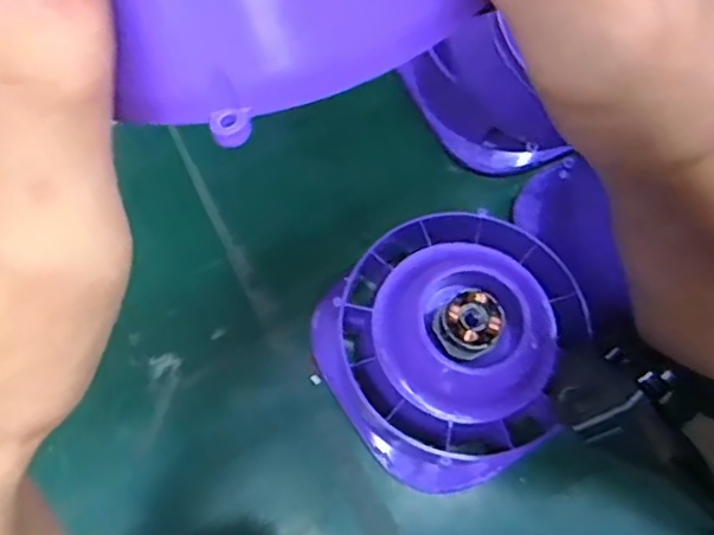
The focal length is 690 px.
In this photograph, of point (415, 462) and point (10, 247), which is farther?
point (415, 462)

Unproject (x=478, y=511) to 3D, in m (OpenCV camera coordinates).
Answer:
(0.070, 0.142, 0.407)

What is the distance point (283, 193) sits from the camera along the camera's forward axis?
43.0 centimetres

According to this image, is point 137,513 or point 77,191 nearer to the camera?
point 77,191

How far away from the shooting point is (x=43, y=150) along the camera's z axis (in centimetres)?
10.3

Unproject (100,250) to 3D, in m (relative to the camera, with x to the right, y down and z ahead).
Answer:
(-0.043, -0.003, 0.115)

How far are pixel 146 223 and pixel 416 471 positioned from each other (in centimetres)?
21.5

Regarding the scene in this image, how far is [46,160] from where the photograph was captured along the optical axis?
0.10 metres

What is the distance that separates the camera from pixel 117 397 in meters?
0.39

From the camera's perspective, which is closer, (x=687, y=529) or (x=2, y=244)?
(x=2, y=244)

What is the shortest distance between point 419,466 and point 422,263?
0.365ft

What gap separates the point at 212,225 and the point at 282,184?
50mm

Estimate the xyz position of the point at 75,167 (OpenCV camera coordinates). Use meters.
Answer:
(-0.044, -0.016, 0.107)

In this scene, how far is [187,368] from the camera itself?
39.3 cm

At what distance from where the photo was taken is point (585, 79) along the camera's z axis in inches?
4.81

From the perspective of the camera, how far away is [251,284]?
414mm

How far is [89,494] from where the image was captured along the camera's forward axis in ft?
1.23

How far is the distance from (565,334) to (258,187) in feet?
0.66

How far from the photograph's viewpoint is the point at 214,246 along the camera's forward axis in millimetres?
421

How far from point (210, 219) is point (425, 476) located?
19.7 centimetres

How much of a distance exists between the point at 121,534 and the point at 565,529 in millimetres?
246
